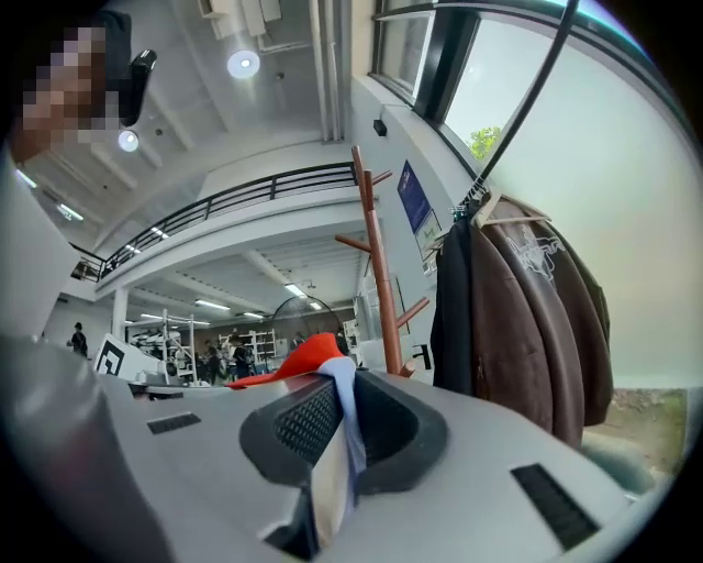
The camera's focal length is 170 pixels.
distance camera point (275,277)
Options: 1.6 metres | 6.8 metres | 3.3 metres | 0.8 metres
3.3 metres
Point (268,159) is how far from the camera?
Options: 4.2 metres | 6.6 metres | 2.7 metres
2.7 metres
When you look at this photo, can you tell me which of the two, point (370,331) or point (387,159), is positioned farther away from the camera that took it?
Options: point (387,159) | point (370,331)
point (370,331)
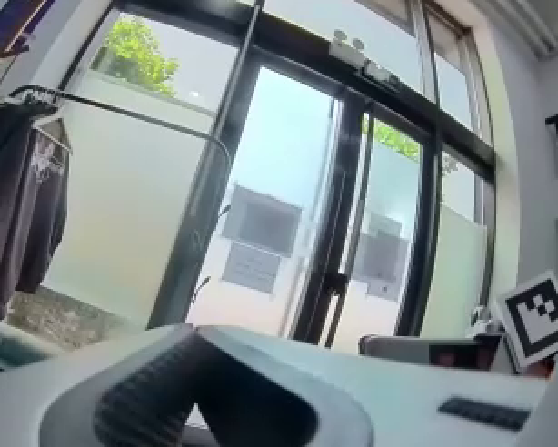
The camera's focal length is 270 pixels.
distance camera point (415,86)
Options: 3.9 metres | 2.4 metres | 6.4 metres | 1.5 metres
2.4 metres
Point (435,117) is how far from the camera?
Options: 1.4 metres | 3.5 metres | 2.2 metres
2.2 metres
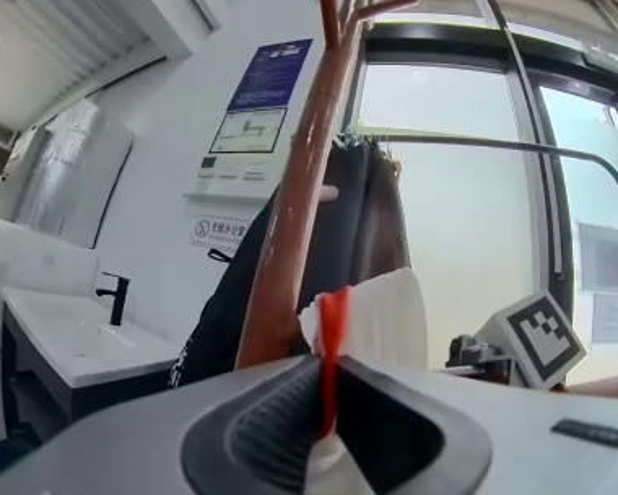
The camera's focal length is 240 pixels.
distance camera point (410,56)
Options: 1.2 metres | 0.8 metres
1.2 metres
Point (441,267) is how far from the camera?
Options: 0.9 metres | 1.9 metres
0.9 metres
